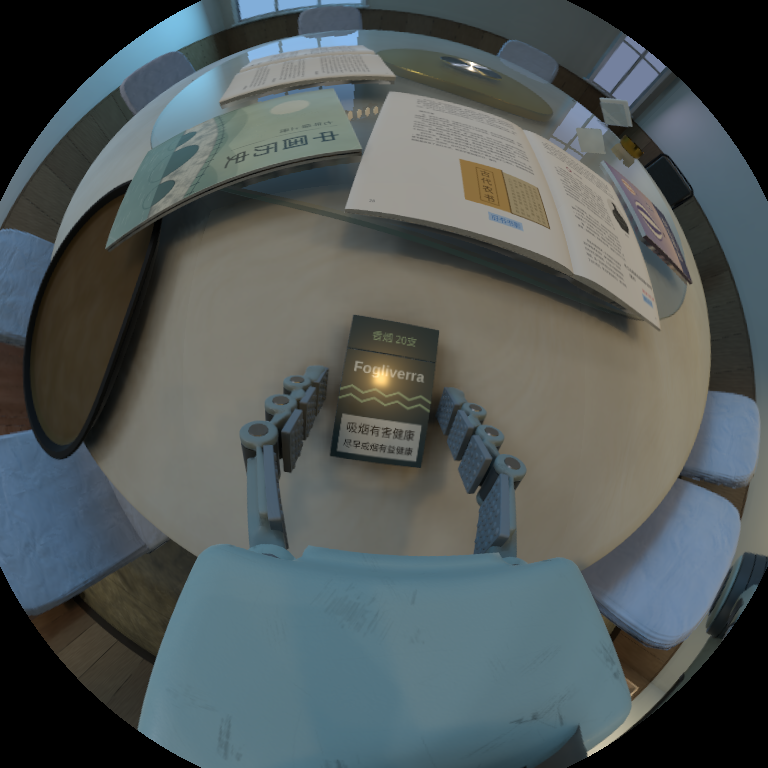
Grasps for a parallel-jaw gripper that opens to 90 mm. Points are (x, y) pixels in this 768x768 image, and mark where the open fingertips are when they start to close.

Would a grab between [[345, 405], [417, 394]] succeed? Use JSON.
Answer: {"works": false, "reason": "too_narrow"}

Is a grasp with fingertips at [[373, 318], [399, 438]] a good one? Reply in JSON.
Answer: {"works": false, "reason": "finger_hits_object"}

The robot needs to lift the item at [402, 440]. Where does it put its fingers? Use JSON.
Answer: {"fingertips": [[325, 383], [439, 401]]}

